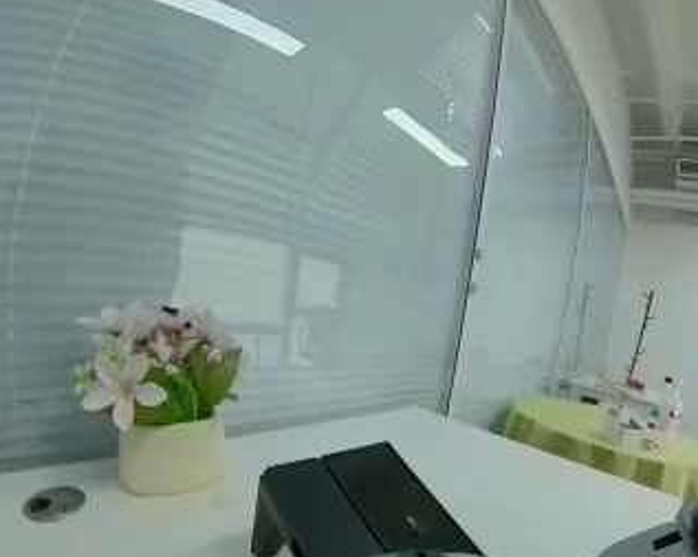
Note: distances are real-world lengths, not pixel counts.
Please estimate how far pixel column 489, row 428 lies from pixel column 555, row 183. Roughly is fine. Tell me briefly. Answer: Roughly 1.08 meters.
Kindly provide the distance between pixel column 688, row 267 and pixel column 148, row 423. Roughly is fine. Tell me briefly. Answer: The distance is about 3.99 meters.
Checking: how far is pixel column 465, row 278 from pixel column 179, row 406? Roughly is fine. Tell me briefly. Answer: That's roughly 0.77 meters.
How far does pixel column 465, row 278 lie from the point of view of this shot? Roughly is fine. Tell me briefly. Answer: Approximately 0.89 meters.
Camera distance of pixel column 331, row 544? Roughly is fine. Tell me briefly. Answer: Its depth is about 0.15 meters.
